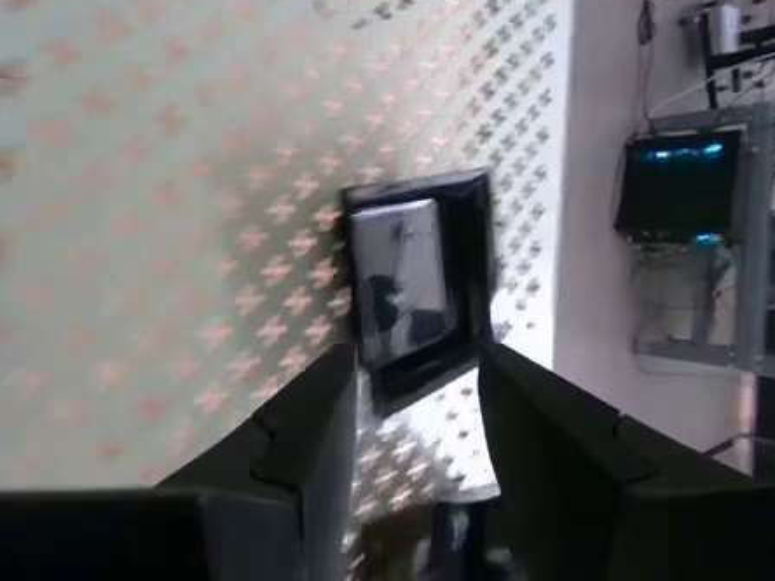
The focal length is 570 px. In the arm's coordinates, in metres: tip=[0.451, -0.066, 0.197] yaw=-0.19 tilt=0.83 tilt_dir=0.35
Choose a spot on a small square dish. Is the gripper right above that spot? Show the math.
Small square dish: pixel (412, 285)
Going straight down, the gripper lands at: (271, 343)
Error right in the picture ~ 0.044 m
Error up in the picture ~ 0.016 m
Picture right, in the arm's axes = (cos(yaw), sin(yaw)) = (cos(-0.19), sin(-0.19)) = (0.982, -0.189)
Picture up, in the arm's axes = (-sin(yaw), cos(yaw)) = (0.189, 0.982)
Move = error right * picture right + error up * picture up = 0.044 * (0.982, -0.189) + 0.016 * (0.189, 0.982) = (0.046, 0.007) m
Goal = tip + move = (0.451, -0.066) + (0.046, 0.007) = (0.497, -0.059) m
Distance to move = sqrt(0.046**2 + 0.007**2) = 0.047 m
Lined up (within 0.02 m)? 0.047 >= 0.02, so no
